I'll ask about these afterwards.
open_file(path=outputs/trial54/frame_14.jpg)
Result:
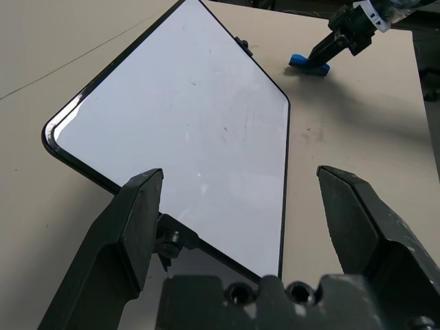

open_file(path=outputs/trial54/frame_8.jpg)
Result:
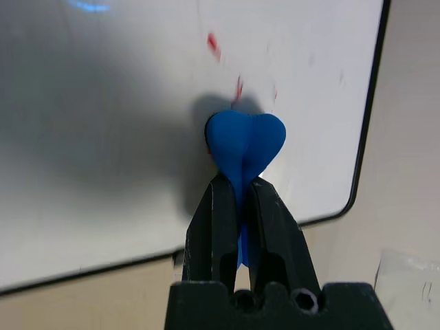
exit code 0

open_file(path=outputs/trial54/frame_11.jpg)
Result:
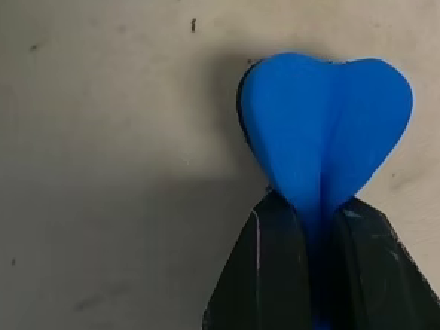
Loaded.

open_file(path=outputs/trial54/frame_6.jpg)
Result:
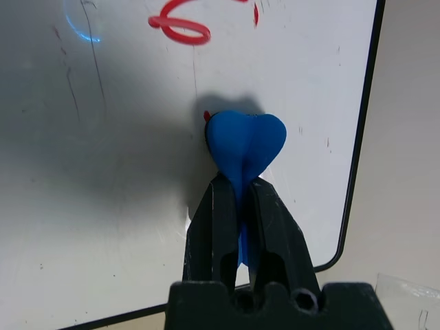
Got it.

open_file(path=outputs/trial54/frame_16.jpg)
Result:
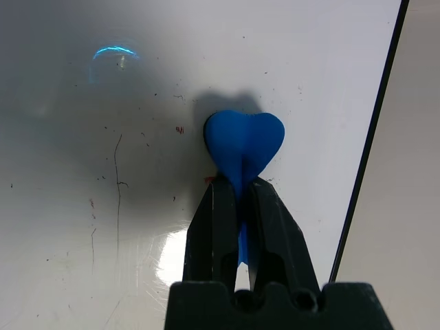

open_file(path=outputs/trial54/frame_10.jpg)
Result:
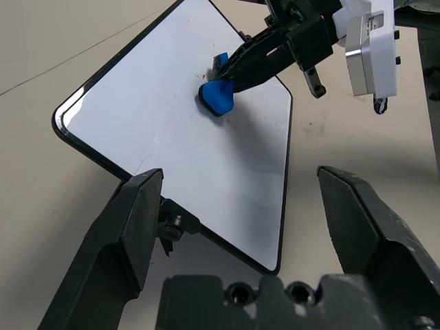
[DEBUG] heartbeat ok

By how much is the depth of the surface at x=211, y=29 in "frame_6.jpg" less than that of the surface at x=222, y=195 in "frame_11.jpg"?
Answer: 23 mm.
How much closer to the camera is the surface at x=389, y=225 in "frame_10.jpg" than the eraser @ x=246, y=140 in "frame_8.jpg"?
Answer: 40 mm.
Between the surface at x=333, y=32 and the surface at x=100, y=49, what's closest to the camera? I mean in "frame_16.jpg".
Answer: The surface at x=100, y=49.
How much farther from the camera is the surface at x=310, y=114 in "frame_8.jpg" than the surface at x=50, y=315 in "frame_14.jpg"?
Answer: 89 mm.
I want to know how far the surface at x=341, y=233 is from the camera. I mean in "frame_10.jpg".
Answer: Approximately 99 mm.
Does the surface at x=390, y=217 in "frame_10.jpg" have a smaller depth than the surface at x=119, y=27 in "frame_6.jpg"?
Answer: Yes.
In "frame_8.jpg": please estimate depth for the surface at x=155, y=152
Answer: Approximately 121 mm.
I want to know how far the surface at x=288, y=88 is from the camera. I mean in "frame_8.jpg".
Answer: Approximately 130 mm.
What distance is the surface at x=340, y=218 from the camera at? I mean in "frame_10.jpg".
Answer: Approximately 101 mm.
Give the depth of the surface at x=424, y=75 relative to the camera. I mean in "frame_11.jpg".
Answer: Approximately 139 mm.
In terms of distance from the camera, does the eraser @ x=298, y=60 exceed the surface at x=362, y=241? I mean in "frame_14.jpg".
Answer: Yes.
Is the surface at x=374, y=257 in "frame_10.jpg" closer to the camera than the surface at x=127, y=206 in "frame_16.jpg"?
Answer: Yes.
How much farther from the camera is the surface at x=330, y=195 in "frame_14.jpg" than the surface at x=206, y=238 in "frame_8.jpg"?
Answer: 22 mm.
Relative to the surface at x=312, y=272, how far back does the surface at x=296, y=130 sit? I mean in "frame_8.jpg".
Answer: Approximately 67 mm.
